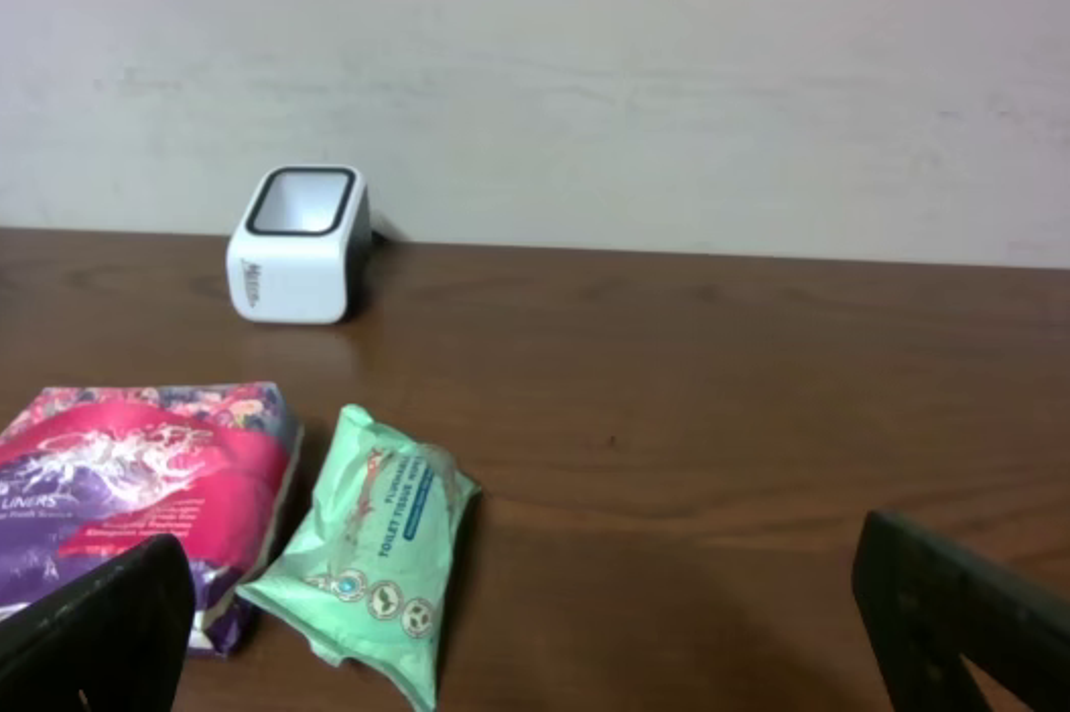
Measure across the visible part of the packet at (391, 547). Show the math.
Real size ≈ 10.1 cm
Opposite edges: (329, 663), (442, 452)
Size in the image = sqrt((442 - 329)^2 + (663 - 452)^2) = 239 px
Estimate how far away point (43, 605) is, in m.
0.072
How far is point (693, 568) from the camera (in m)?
0.293
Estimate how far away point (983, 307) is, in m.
0.490
